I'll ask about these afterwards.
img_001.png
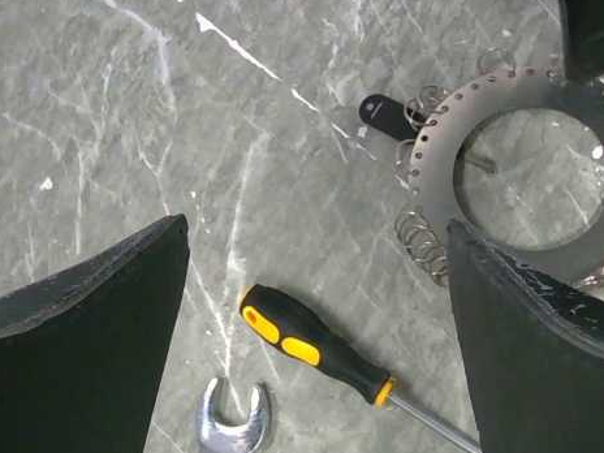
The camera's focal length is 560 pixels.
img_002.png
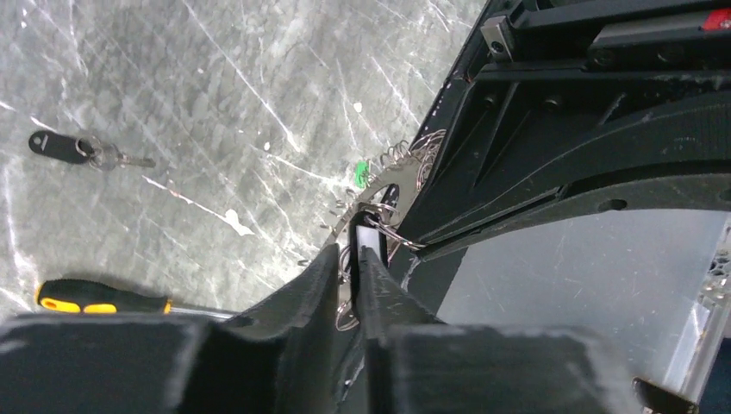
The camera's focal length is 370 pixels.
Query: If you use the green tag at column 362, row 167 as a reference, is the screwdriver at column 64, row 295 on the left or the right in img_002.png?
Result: left
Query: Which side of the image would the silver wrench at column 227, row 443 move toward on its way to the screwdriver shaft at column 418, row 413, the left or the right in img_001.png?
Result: right
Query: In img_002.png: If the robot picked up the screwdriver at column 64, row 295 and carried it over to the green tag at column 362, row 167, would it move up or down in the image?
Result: up
